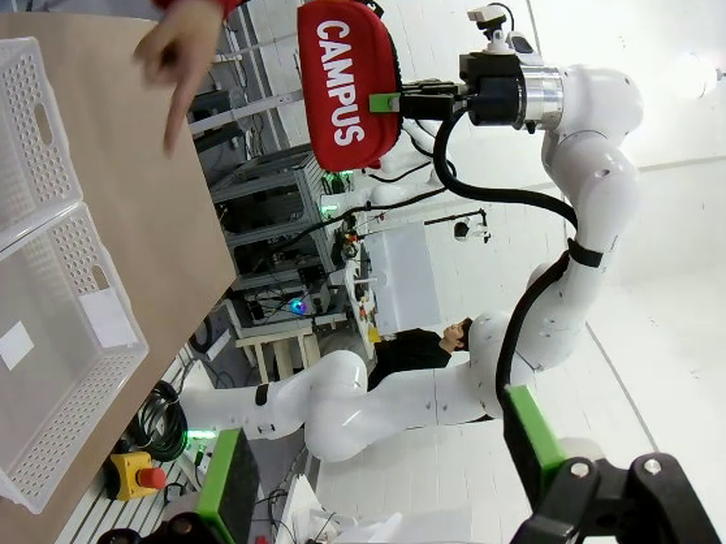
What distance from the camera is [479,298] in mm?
4343

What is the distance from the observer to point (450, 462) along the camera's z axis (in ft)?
9.017

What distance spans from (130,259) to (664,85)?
14.093ft

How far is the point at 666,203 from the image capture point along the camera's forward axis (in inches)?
146.82

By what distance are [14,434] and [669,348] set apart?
12.423 ft

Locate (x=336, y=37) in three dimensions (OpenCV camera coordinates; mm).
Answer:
(-30, -266, 491)

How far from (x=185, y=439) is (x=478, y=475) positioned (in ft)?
7.170

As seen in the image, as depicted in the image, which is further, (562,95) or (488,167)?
(488,167)

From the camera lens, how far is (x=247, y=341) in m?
2.897

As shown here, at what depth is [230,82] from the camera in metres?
3.454

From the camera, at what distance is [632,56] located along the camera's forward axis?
326.8 cm

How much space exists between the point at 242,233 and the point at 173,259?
5.936ft

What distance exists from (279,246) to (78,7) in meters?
1.787

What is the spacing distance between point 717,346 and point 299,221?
3.133 metres

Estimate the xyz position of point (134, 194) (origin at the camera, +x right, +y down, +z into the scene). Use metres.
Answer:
(-0.375, -0.129, 0.711)

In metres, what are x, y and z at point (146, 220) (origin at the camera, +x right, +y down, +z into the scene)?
(-0.363, -0.087, 0.735)

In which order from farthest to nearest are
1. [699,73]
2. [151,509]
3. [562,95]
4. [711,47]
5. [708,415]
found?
1. [711,47]
2. [699,73]
3. [708,415]
4. [151,509]
5. [562,95]

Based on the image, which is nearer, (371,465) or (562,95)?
(562,95)

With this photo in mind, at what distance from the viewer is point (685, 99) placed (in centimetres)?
332.2

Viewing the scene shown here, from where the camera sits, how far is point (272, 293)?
9.624 feet

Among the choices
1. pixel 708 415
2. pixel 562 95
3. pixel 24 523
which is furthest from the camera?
pixel 708 415

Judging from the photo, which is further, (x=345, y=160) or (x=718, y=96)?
(x=718, y=96)

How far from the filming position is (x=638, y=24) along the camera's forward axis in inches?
123.60
